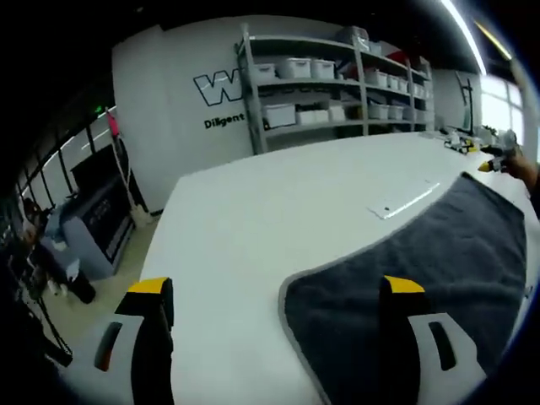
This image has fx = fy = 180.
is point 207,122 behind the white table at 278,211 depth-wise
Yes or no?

Yes.

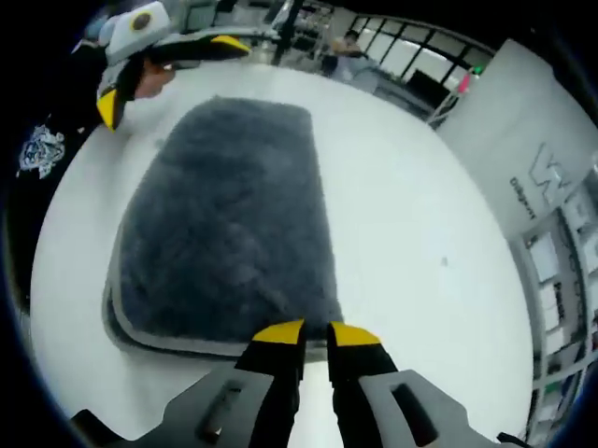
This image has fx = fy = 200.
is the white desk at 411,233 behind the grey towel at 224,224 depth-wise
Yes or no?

Yes.

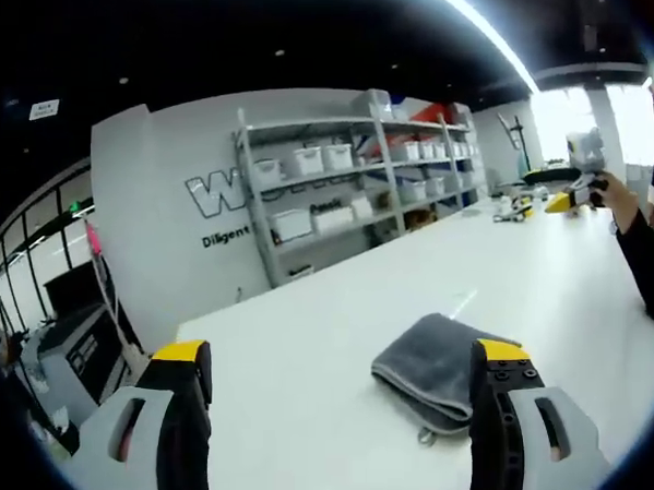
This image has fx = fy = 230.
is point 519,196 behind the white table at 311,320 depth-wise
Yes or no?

Yes.

